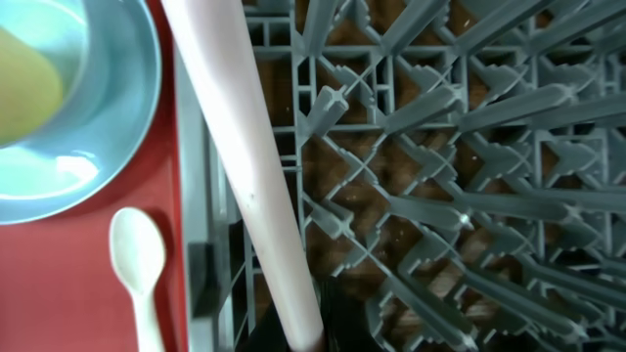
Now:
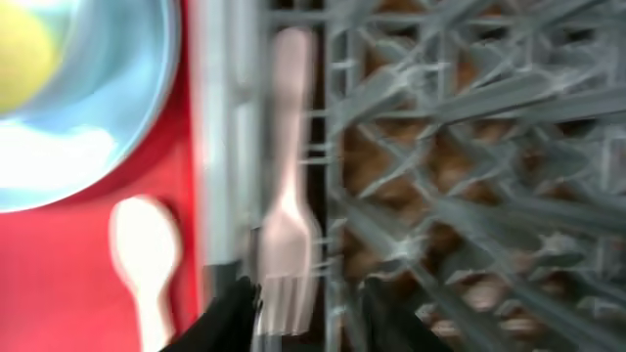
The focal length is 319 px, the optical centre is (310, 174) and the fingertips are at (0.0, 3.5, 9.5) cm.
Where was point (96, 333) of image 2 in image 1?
[94, 336]
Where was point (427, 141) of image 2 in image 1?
[379, 150]
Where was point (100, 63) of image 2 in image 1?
[99, 97]
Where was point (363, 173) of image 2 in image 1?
[330, 178]
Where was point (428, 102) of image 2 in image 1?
[381, 116]
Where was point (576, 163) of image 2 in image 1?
[511, 161]
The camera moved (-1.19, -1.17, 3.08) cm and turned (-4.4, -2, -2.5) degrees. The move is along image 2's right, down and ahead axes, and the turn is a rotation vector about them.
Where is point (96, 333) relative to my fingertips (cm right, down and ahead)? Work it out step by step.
Same point in image 1: (94, 336)
Lens distortion: small
Corrected for the turn = (94, 336) rotated by (4.4, 2, 2.5) degrees = (111, 294)
Disparity in y = 294 - 333 = -39 px
Pixels from centre = 294 - 174 = 120 px
Depth = (focal length × move down - pixels from centre × move ahead) / disparity = (319 × (-1.17) - 120 × 3.08) / (-39) = (-373.23 - 369.6) / (-39) = -742.83 / (-39) = 19.0 cm
Right of the camera ≈ -12.9 cm
Down from the camera ≈ 9.6 cm
Offset = (right, down, depth) - fingertips = (-12.9, 9.6, 19.0) - (0.0, 3.5, 9.5) = (-12.9, 6.1, 9.5) cm
Between the fingers? no
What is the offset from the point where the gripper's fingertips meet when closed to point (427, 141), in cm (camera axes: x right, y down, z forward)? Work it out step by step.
Same point in image 1: (379, 150)
Lens distortion: small
Corrected for the turn = (379, 150) rotated by (4.4, 2, 2.5) degrees = (393, 128)
Disparity in x = 393 - 427 = -34 px
Pixels from centre = 393 - 310 = 83 px
Depth = (focal length × move right - pixels from centre × move ahead) / disparity = (319 × (-1.19) - 83 × 3.08) / (-34) = (-379.61 - 255.64) / (-34) = -635.25 / (-34) = 18.7 cm
Right of the camera ≈ 7.0 cm
Down from the camera ≈ -2.0 cm
Offset = (right, down, depth) - fingertips = (7.0, -2.0, 18.7) - (0.0, 3.5, 9.5) = (7.0, -5.5, 9.2) cm
Between the fingers? no
